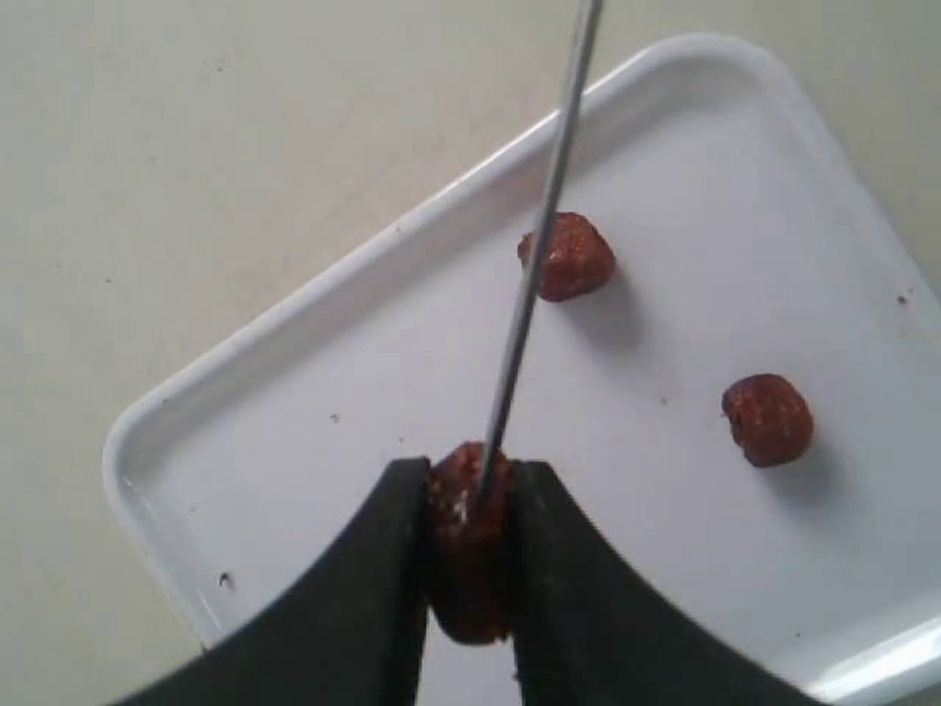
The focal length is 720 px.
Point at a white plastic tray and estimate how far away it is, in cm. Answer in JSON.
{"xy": [762, 261], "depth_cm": 21.0}
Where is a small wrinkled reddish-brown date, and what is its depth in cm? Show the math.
Position in the image: (766, 411)
Edge pixels: (753, 375), (785, 462)
Size in pixels = sqrt((785 - 753)**2 + (462 - 375)**2) = 93 px
Real size ~ 2.5 cm
Distance from the camera = focal length * real size / size in pixels = 720 * 2.5 / 93 = 19.4 cm
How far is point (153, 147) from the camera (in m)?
0.252
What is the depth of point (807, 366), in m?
0.211
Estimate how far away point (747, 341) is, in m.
0.214
